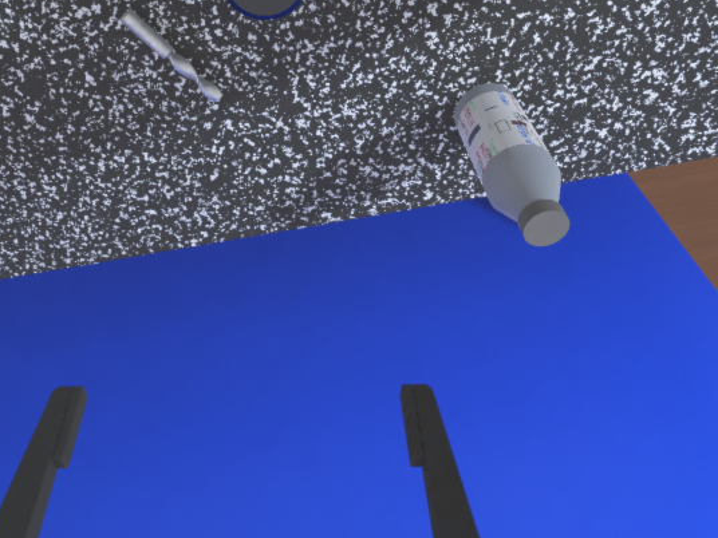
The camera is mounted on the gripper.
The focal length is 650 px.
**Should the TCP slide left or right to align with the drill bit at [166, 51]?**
left

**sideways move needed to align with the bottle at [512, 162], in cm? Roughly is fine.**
right by 17

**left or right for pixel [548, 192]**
right

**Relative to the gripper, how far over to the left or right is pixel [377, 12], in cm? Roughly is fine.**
right by 8

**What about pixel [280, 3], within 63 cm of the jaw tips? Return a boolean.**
True

